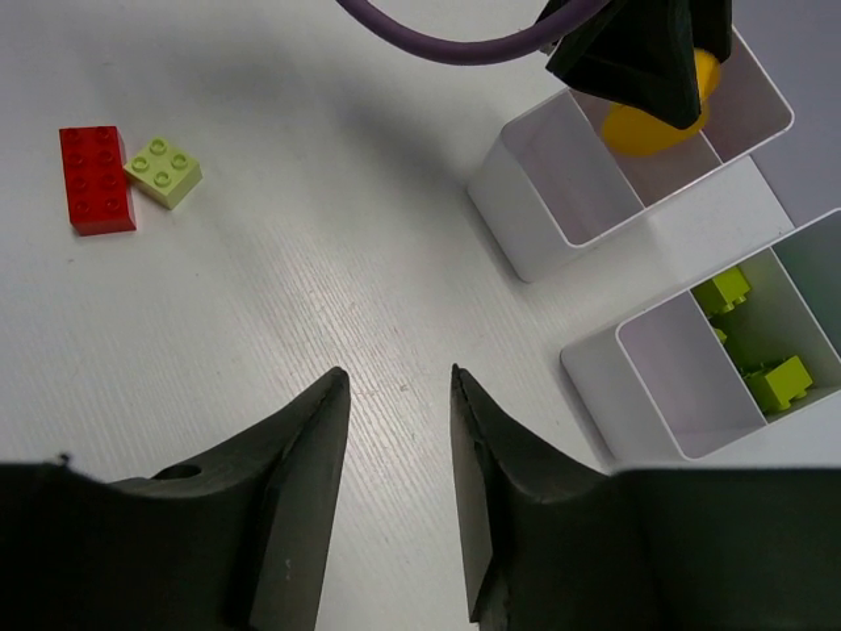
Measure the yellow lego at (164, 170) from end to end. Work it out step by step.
Actual size ~ 3.6 cm
Edges: (143, 192), (184, 151)
Apparent size = sqrt((184 - 143)**2 + (192 - 151)**2) = 58 px
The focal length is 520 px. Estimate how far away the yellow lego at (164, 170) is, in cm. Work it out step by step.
Distance = focal length * actual size / apparent size = 520 * 3.6 / 58 = 32.3 cm
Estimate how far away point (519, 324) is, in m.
0.378
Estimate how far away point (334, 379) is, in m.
0.137
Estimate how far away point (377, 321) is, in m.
0.350
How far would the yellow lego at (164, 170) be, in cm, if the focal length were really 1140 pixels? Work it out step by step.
Distance = focal length * actual size / apparent size = 1140 * 3.6 / 58 = 70.8 cm
